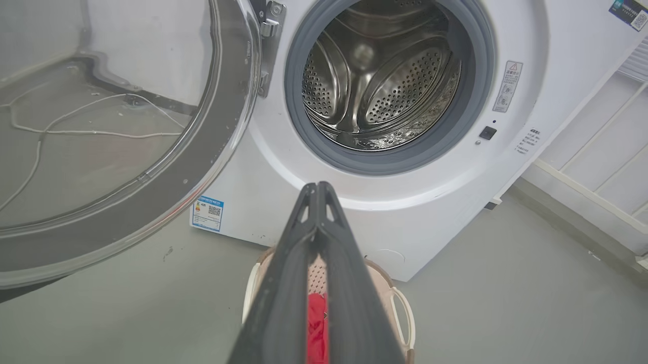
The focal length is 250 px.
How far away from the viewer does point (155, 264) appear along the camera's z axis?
0.56m

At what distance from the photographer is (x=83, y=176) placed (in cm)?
23.9

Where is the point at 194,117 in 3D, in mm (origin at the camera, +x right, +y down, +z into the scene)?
(-151, -70, 296)

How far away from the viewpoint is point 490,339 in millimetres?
683

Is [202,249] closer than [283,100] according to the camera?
No

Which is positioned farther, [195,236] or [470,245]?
[470,245]

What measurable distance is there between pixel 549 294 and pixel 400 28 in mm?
1117

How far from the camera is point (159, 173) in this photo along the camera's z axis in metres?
0.30

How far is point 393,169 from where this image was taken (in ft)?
1.68

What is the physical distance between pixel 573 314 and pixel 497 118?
0.98 m

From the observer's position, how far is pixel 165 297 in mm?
513

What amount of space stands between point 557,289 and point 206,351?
128.0 cm

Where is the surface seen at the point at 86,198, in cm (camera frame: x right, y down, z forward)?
(-24.4, 2.3, 25.0)

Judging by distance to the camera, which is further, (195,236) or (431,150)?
(195,236)

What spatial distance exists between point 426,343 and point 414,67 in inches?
30.14

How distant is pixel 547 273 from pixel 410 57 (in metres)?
1.08

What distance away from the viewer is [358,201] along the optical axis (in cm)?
55.8

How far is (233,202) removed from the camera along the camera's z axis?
1.862 feet

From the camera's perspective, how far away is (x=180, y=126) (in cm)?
29.2

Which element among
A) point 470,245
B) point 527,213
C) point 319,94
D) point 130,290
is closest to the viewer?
point 130,290

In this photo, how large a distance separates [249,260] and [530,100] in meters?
0.68

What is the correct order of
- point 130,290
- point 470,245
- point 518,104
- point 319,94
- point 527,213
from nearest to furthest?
point 518,104, point 130,290, point 319,94, point 470,245, point 527,213

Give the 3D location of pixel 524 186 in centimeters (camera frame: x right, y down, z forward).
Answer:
(134.3, 7.0, 160.9)
